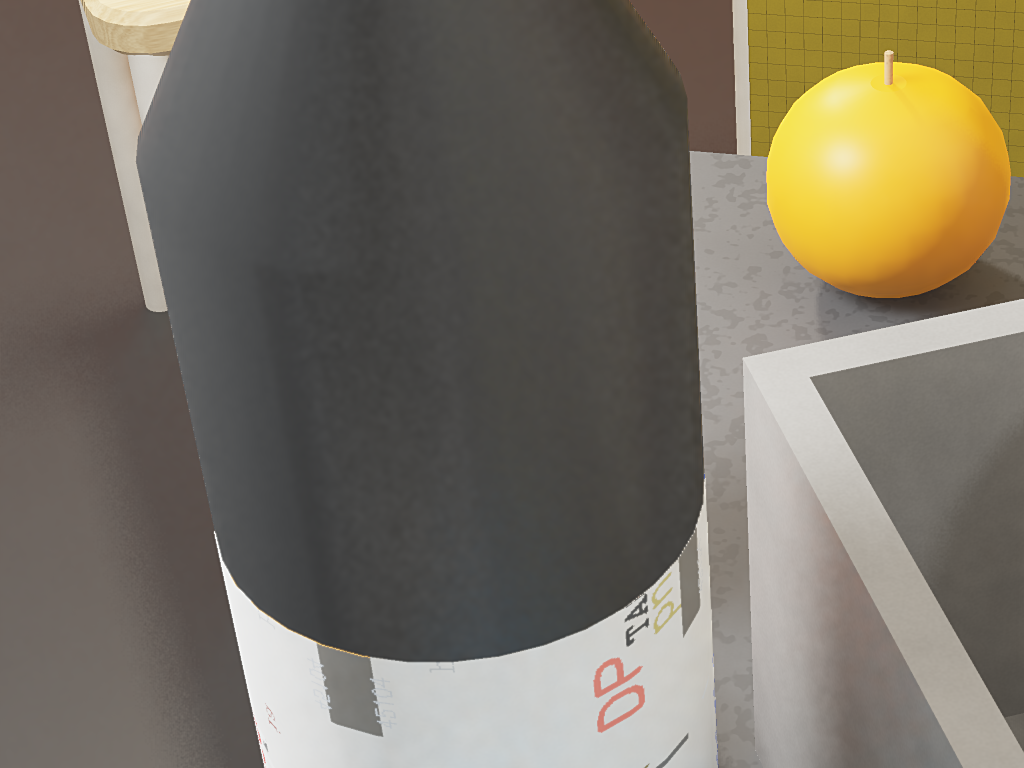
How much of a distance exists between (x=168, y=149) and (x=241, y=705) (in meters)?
1.219

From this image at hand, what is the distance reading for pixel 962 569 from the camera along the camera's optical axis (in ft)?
1.762

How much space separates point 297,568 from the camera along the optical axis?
0.381 meters

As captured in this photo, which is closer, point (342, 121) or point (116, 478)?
point (342, 121)

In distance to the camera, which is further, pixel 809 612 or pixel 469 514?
pixel 809 612

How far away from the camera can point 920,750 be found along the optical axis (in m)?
0.426

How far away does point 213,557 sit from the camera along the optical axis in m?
1.664

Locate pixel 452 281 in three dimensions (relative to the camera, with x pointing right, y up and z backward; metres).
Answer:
(-0.009, 0.015, -0.338)

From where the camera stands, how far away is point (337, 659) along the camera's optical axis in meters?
0.389

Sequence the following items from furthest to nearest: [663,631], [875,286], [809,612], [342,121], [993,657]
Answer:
1. [875,286]
2. [993,657]
3. [809,612]
4. [663,631]
5. [342,121]

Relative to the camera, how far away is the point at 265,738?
0.428 meters

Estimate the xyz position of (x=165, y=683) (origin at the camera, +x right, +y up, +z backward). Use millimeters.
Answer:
(-232, -201, -1565)

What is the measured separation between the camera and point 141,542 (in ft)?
5.524

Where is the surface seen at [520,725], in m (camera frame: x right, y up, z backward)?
(0.001, -0.058, -0.394)

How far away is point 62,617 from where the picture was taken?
1.626 m

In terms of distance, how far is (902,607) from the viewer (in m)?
0.435

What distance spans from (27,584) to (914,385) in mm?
1242

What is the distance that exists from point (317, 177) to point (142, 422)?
4.873 ft

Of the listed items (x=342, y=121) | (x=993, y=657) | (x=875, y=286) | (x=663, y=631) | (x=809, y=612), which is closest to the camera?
(x=342, y=121)

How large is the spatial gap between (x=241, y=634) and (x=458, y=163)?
0.385 ft

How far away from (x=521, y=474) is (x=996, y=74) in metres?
0.750

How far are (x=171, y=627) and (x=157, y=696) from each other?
2.63 inches

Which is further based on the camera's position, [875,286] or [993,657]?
[875,286]
